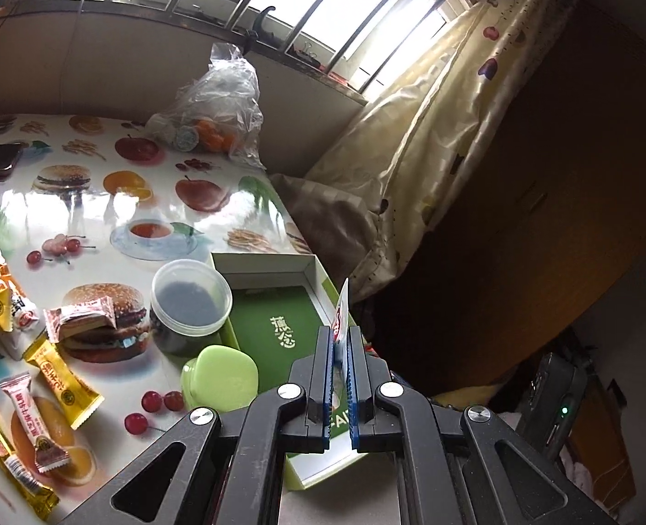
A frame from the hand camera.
Prompt: point (281,267) or point (134,305) nearer to camera
Tell me briefly.
Response: Point (134,305), it seems.

Prompt: What's the distance from my viewpoint to point (490,140), in cm? Tell me briefly.
Response: 57.8 centimetres.

Prompt: When you look at this picture and think about how far things are from the camera, which would you say is nearer, point (304,274) or point (333,496)? Answer in a sentence.
Response: That's point (333,496).

